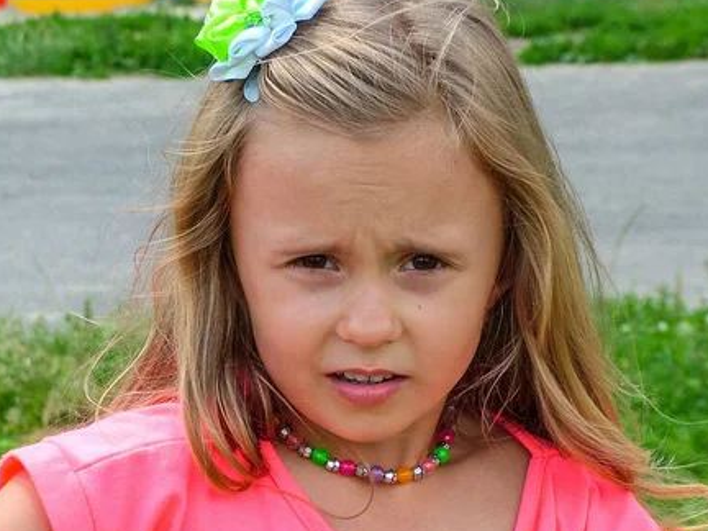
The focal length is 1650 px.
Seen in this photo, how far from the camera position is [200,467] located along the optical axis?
5.75 feet

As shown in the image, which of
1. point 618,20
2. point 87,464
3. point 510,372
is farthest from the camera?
point 618,20

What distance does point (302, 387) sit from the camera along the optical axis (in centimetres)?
174

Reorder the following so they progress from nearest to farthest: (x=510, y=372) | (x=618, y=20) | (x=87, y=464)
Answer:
(x=87, y=464) < (x=510, y=372) < (x=618, y=20)

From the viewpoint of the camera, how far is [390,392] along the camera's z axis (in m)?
1.72

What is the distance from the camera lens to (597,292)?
2.26m

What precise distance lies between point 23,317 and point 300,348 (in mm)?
2622

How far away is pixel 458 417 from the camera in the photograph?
201 cm

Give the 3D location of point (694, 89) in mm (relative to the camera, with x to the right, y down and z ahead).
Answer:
(1526, -790, 7442)

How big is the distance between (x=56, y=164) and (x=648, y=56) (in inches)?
125

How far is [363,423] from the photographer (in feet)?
5.71

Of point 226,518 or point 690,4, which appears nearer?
point 226,518

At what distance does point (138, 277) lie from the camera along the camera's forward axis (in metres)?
2.11

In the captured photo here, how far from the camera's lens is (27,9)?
1027cm

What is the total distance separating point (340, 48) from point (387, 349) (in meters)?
0.33

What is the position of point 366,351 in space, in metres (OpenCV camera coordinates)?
(0.01, 0.09, 1.70)

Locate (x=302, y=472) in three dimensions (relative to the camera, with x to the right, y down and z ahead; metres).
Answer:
(-0.06, 0.23, 1.85)

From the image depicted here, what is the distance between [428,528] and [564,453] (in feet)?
0.69

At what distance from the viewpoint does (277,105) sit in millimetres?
1750

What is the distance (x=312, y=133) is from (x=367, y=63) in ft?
0.34

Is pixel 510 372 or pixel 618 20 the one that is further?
pixel 618 20

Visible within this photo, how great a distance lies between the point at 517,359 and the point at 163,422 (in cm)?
47
